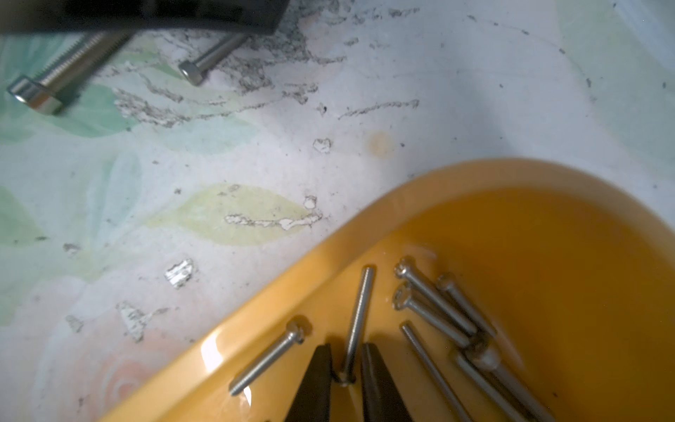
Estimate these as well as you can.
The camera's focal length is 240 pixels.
[request] How far must you still advance to be level with the fatter bolt? Answer in a sentence.
[reply] Along where the gripper points, the separation between its tips and the fatter bolt is 4.8 cm.
[request] How far away is the slim screw from the hand's fingertips? Tell me briefly.
[reply] The slim screw lies roughly 1.7 cm from the fingertips.
[request] distance left right from fingers to the fatter bolt? Answer in a sentence.
[reply] For the fingers to line up with the fatter bolt, the hand should shift 11.6 cm left.
